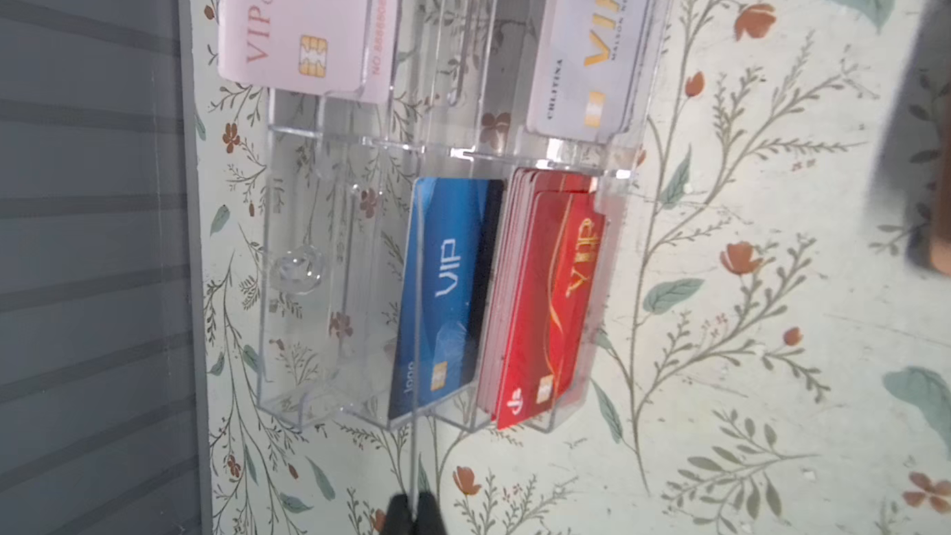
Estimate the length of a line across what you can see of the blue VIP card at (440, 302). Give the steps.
Real size: about 8.6 cm
Opposite edges: (429, 407), (454, 179)
Apparent size = sqrt((454 - 429)^2 + (407 - 179)^2) = 229 px
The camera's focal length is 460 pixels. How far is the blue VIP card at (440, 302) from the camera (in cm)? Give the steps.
Distance = focal length * real size / apparent size = 460 * 8.6 / 229 = 17.3 cm
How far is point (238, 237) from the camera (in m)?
0.330
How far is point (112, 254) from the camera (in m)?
0.350
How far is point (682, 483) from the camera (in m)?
0.192
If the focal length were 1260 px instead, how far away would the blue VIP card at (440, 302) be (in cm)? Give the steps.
Distance = focal length * real size / apparent size = 1260 * 8.6 / 229 = 47.3 cm
